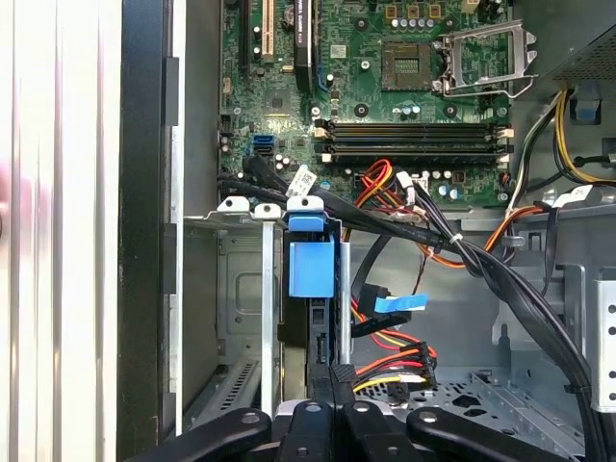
Prompt: In three-dimensional space, how far apart are the cage seen at x=241, y=290 and the point at x=144, y=227 (centimeters)?
Response: 17.8cm

Prompt: How distant is the point at x=268, y=269 from the point at x=220, y=422 (centimeters)?
Response: 8.8cm

Prompt: Please report the distance between the lens and the cage seen at x=241, y=290. Report lengths in centimeters.
Response: 33.6cm

Prompt: Tell me how far into the scene the point at x=509, y=411 sits, measured from the camera. Report lengths in centimeters.
Response: 26.2cm

Prompt: Can you tell how far the point at x=419, y=155 is from the camera (centimeters)?
Response: 28.8cm

Prompt: What's the z-distance of the point at x=526, y=279 from the camera (centimeters)?
Response: 26.7cm

